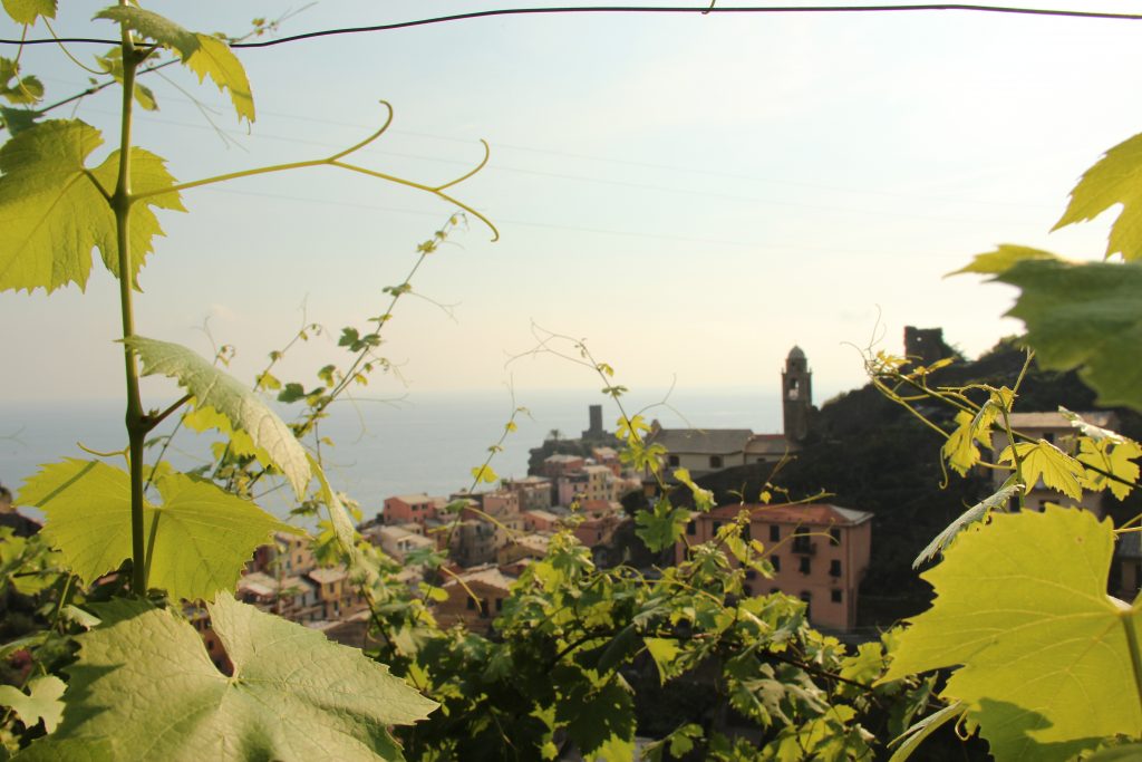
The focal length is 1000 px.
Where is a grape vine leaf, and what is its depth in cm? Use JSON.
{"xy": [173, 528], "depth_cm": 59.2}
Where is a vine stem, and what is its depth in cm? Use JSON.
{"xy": [128, 316], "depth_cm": 56.7}
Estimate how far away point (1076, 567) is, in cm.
53.1
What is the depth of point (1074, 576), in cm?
53.1
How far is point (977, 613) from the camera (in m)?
0.537
